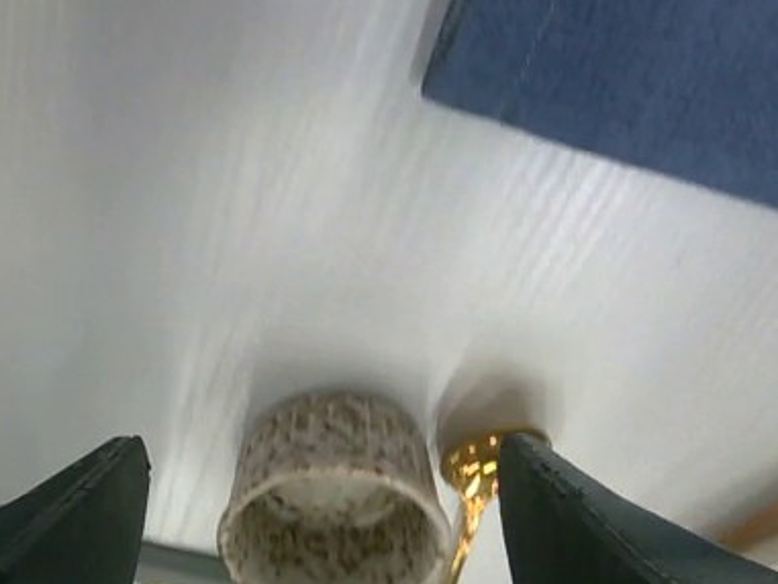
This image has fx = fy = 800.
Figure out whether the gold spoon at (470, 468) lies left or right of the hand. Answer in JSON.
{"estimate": "right"}
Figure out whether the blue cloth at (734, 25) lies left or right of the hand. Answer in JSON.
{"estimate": "right"}
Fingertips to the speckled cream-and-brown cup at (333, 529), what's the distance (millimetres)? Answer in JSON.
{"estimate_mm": 148}
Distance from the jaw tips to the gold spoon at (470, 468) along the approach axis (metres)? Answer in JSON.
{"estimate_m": 0.061}
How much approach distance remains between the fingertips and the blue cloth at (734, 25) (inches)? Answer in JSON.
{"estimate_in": 3.9}
